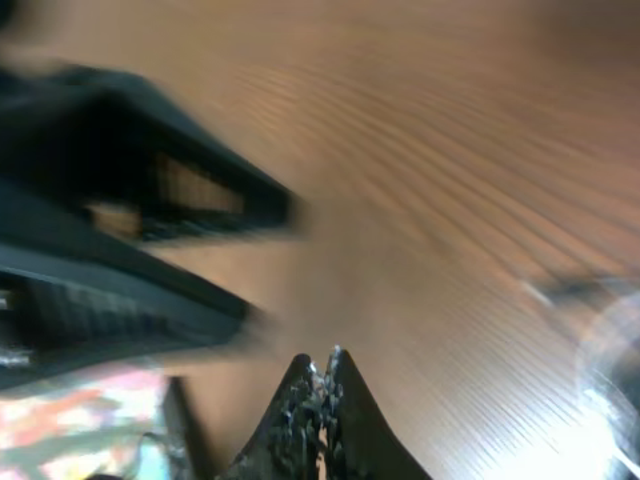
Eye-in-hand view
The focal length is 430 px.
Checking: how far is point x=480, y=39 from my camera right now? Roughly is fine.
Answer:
roughly 0.29m
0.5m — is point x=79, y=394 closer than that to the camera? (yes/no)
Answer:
no
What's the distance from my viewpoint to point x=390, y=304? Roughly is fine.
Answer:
roughly 0.33m
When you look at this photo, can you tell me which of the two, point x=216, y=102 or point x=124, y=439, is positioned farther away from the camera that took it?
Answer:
point x=124, y=439
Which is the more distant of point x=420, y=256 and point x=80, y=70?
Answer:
point x=420, y=256
